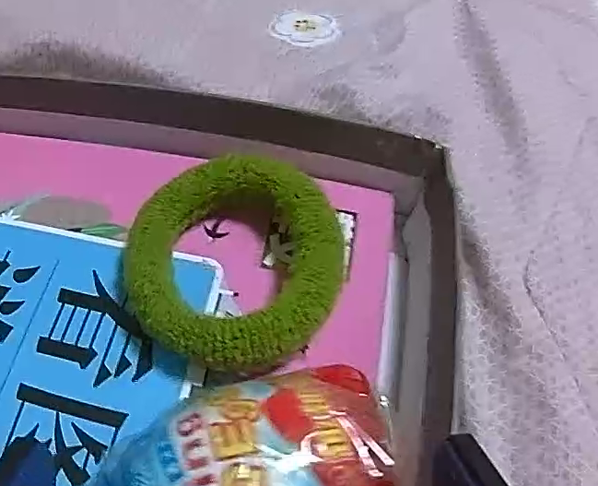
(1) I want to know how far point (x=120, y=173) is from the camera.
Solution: 218 mm
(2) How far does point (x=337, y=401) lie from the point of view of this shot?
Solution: 125 mm
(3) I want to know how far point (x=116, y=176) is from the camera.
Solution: 217 mm
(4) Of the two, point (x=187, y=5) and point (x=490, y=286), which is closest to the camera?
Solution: point (x=490, y=286)
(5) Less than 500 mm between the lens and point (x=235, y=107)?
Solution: yes
